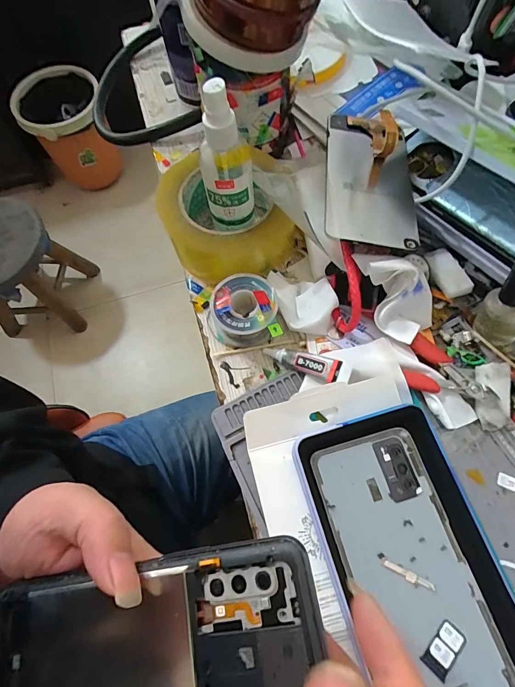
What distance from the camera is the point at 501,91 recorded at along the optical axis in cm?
33.7

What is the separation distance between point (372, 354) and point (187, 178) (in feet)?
0.723

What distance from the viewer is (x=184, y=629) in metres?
0.154

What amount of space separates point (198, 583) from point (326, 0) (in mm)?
600

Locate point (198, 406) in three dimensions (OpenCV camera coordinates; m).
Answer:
(-0.091, 0.098, 0.566)

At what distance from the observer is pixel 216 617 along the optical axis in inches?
5.97

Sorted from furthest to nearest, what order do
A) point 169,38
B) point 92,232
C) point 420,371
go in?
point 92,232
point 169,38
point 420,371

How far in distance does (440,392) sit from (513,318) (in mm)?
75

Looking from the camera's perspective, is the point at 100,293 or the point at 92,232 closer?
the point at 100,293

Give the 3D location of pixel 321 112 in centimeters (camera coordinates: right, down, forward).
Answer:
(6.9, -24.9, 39.5)

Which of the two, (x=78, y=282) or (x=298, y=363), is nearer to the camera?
(x=298, y=363)

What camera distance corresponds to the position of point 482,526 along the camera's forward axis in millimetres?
248

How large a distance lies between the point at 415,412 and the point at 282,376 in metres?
0.100

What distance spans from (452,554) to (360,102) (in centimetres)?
40.5

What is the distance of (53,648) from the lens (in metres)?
0.165

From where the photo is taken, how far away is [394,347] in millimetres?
286

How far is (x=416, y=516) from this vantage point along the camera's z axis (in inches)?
9.40

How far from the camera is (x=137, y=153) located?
120.7 cm

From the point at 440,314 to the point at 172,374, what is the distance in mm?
917

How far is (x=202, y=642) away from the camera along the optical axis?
14.9 cm

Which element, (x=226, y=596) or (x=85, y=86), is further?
(x=85, y=86)

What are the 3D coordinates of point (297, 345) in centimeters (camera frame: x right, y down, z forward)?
(3.4, 0.1, 31.0)

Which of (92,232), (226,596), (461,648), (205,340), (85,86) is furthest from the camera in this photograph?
(92,232)
